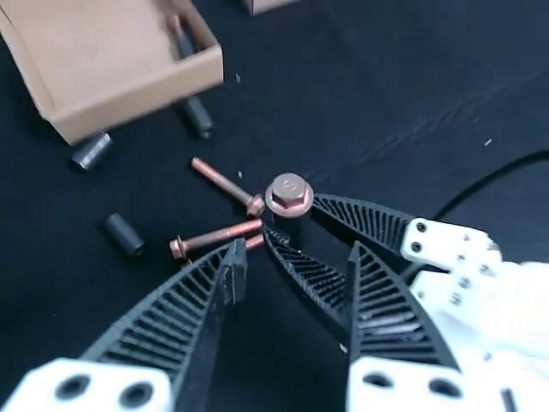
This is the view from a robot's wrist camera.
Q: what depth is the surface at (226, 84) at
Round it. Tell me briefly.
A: Approximately 33 centimetres.
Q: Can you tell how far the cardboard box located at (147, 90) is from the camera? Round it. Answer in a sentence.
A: It's about 27 centimetres away.
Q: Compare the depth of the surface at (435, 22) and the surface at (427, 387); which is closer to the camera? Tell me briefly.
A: The surface at (427, 387), by the look of it.
